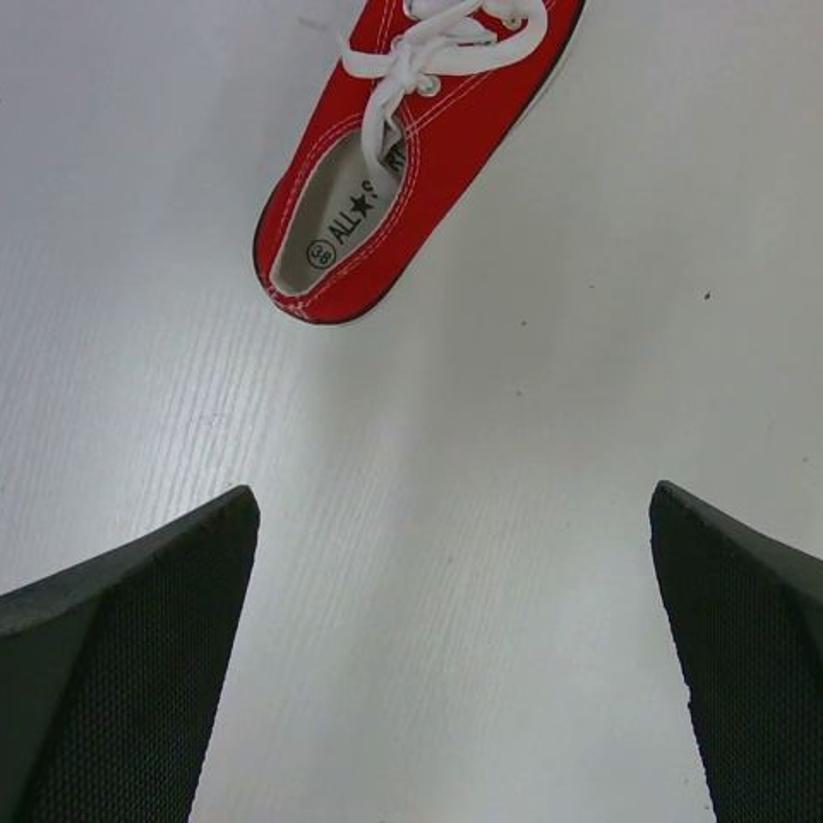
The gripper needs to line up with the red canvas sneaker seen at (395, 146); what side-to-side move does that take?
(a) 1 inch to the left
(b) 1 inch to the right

a

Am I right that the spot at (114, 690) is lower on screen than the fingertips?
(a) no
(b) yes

b

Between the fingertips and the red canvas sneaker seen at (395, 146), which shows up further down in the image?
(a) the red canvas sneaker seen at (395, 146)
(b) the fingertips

b

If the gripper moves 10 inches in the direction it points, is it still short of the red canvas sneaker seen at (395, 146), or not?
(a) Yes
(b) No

b

